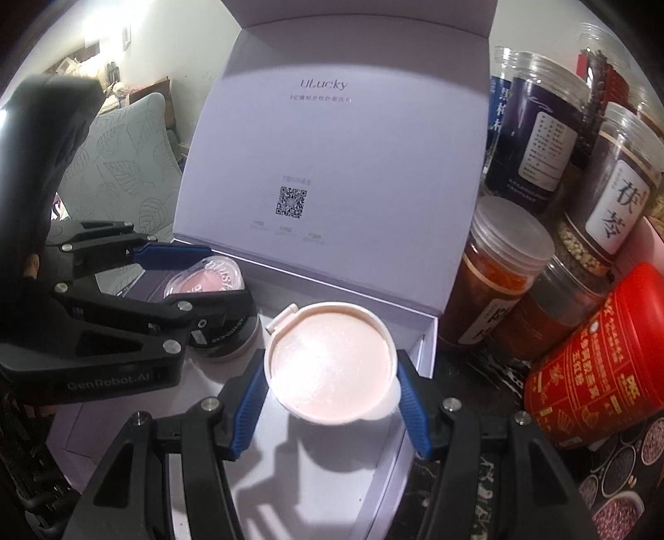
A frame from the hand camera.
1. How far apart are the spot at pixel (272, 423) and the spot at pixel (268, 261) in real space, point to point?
approximately 111mm
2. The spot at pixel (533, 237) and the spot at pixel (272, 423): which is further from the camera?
the spot at pixel (272, 423)
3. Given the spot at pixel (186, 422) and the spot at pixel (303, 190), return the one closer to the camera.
the spot at pixel (186, 422)
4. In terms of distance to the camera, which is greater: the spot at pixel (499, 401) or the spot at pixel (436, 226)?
the spot at pixel (499, 401)
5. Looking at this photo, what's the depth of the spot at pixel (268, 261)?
approximately 169mm
